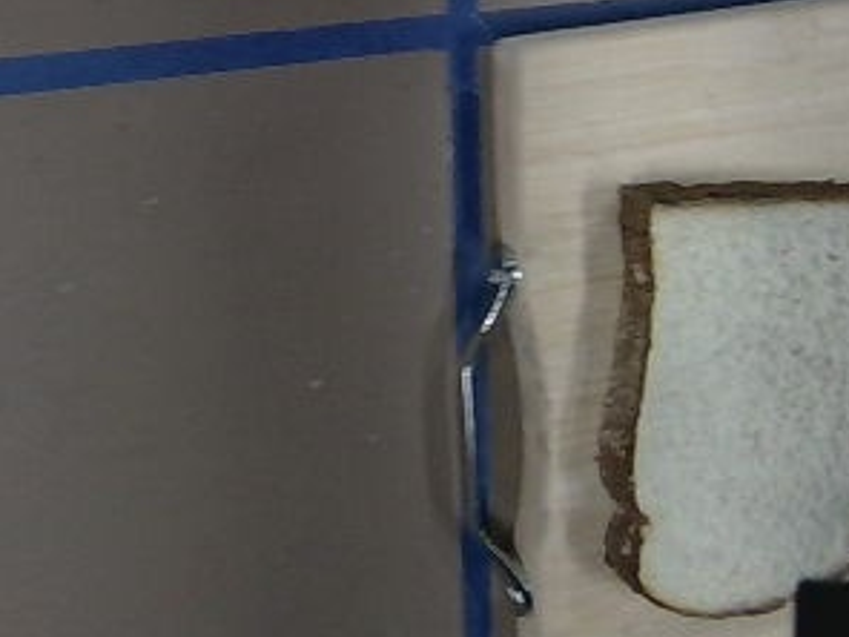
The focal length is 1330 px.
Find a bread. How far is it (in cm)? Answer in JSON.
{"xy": [772, 325], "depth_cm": 40.3}
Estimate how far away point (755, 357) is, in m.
0.404
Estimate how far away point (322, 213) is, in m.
0.382
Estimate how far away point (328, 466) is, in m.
0.396
